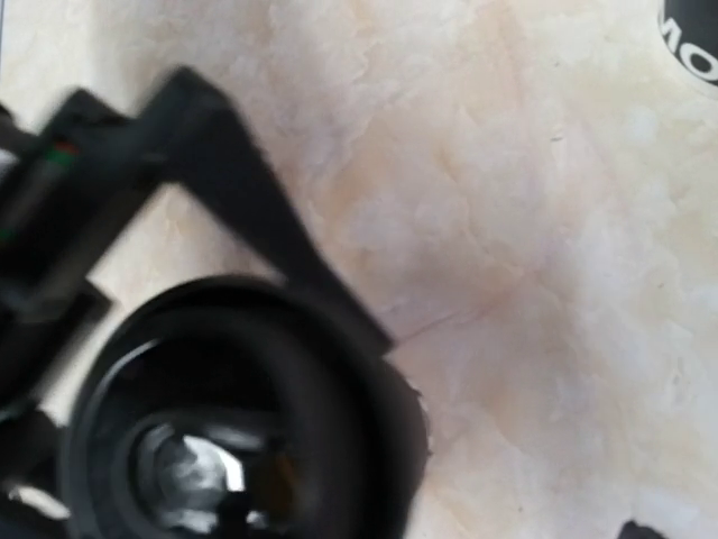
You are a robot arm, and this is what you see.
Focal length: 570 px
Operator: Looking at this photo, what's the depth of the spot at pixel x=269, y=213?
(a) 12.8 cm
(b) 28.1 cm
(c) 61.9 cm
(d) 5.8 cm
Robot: (a)
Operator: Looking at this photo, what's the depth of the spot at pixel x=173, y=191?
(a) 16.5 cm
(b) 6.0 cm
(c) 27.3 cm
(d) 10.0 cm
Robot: (c)
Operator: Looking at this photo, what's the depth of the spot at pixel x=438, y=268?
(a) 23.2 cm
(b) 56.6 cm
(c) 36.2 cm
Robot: (a)
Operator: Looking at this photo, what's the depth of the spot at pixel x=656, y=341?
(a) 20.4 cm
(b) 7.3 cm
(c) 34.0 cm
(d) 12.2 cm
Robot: (a)
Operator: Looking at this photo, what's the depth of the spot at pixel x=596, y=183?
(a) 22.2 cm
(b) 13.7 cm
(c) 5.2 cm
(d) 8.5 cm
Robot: (a)
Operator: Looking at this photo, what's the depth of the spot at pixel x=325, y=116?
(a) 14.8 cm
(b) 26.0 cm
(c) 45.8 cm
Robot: (b)
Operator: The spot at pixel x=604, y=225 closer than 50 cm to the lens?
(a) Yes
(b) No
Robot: (a)
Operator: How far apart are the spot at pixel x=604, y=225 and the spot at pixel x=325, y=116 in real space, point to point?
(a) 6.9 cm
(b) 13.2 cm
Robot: (b)
